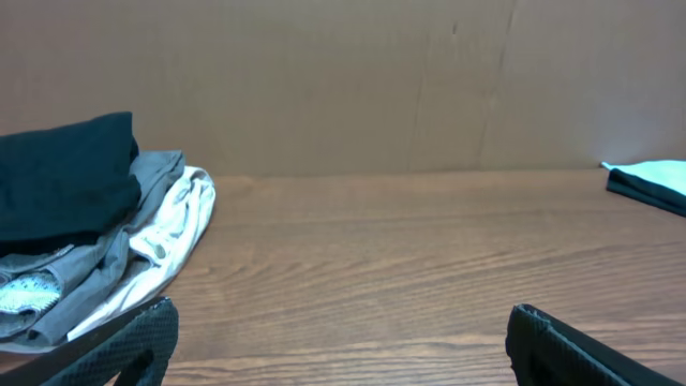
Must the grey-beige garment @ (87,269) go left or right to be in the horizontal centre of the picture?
right
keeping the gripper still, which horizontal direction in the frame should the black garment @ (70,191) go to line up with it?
right
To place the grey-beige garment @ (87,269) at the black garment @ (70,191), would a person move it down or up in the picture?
up
